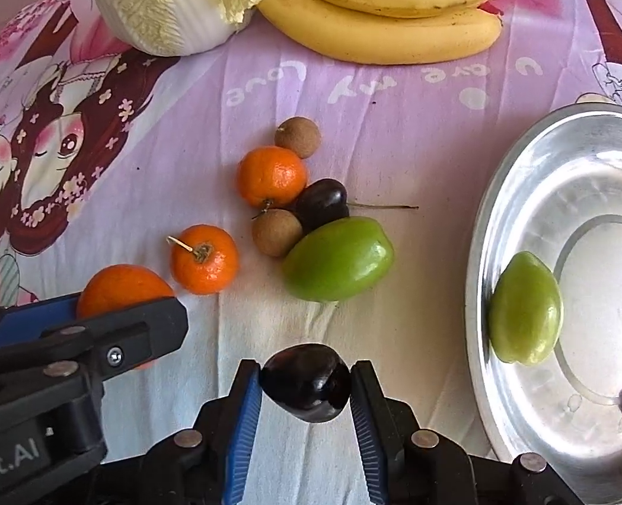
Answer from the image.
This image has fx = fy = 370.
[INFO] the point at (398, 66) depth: 0.21 m
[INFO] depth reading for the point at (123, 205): 0.22 m
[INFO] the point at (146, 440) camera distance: 0.18 m
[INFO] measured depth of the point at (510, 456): 0.13 m
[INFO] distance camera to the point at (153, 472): 0.06 m
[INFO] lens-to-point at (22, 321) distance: 0.10 m
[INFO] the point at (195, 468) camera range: 0.07 m
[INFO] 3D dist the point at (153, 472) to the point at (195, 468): 0.01 m
